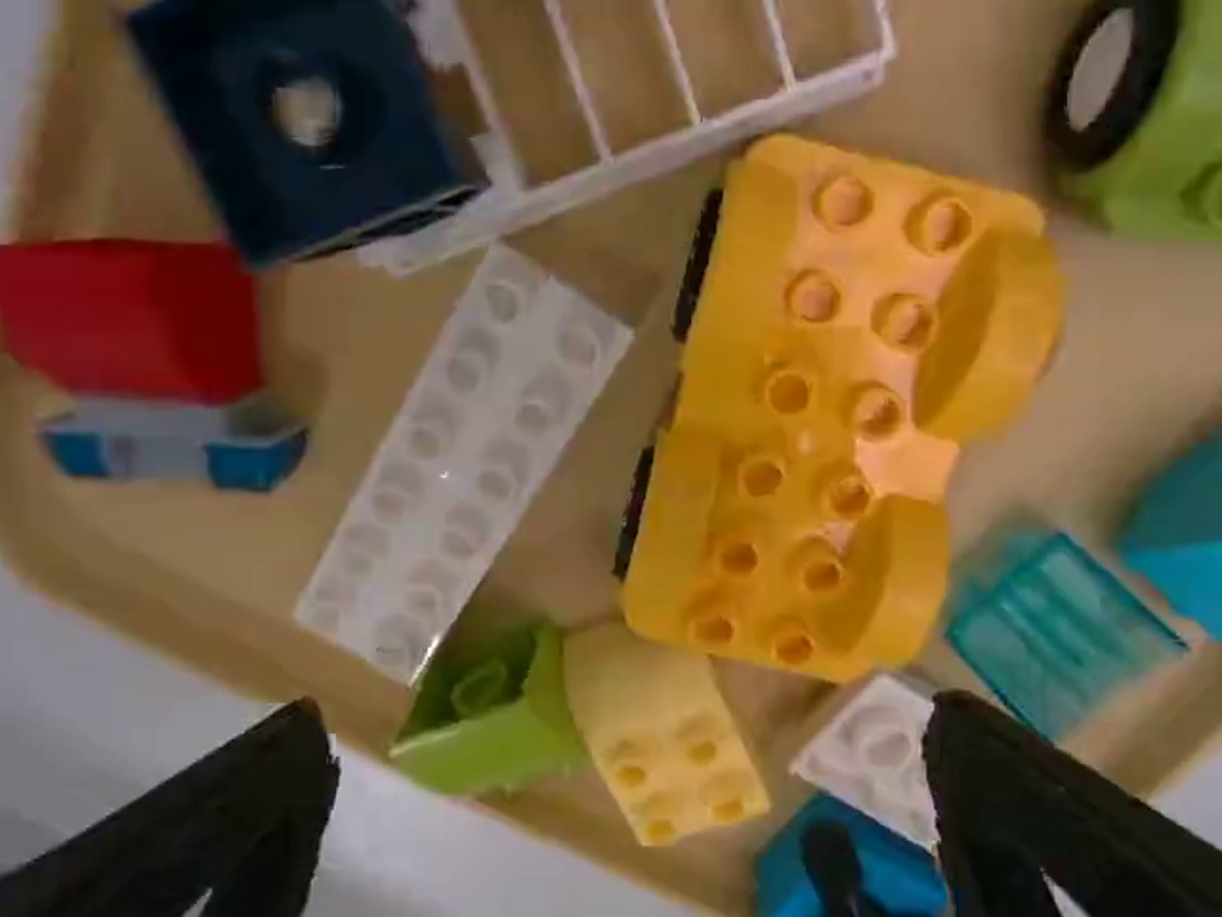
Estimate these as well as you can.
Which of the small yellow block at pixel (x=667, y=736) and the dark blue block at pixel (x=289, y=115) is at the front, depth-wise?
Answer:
That would be the dark blue block.
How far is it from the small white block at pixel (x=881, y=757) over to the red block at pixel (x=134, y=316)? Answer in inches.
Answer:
Straight line: 7.0in.
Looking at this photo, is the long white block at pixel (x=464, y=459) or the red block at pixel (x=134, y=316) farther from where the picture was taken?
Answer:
the long white block
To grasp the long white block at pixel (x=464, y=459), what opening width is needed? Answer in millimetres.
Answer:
32mm or so.
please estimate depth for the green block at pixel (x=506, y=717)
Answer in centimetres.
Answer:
Approximately 15.3cm.
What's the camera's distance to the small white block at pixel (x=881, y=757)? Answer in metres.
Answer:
Estimated at 0.172m.
